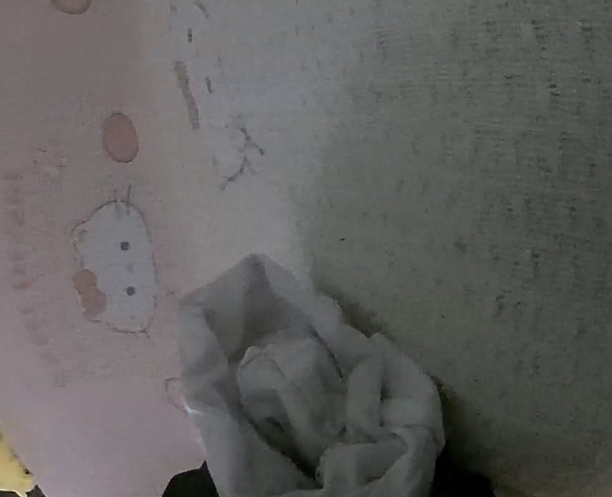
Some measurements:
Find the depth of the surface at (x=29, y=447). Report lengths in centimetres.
Roughly 66.3 centimetres
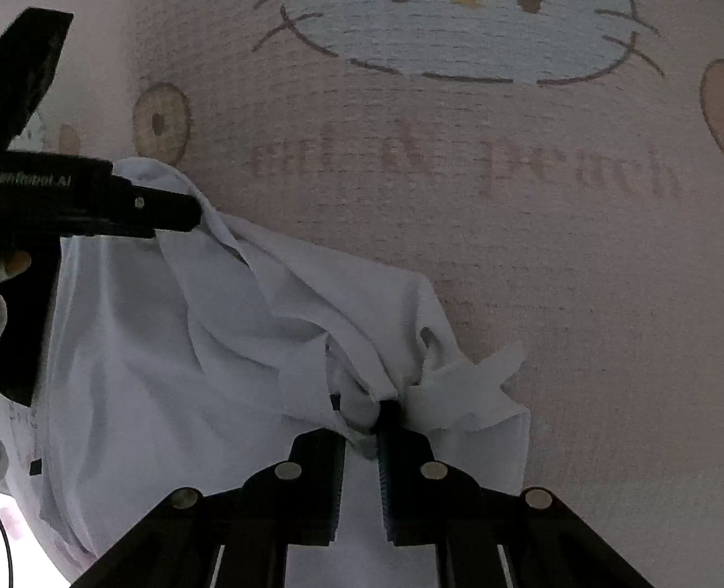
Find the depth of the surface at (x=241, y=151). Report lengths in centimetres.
Roughly 14.3 centimetres
